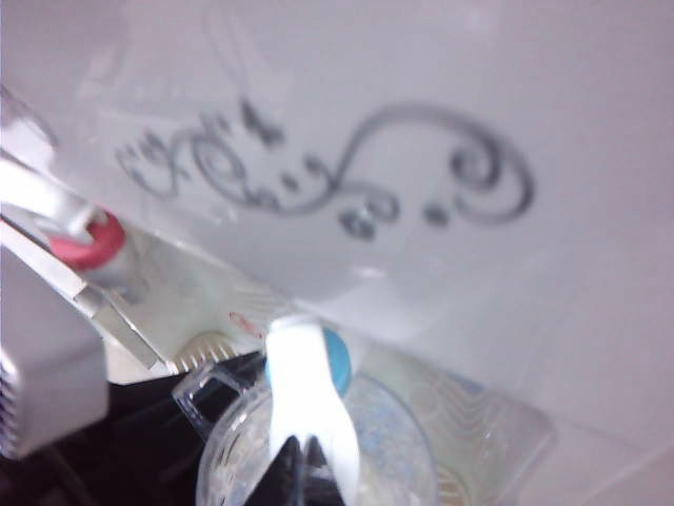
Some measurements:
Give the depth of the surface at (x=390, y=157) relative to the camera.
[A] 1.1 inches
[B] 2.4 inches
B

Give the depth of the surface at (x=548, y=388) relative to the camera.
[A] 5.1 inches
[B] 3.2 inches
B

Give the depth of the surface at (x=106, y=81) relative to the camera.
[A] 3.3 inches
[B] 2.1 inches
A

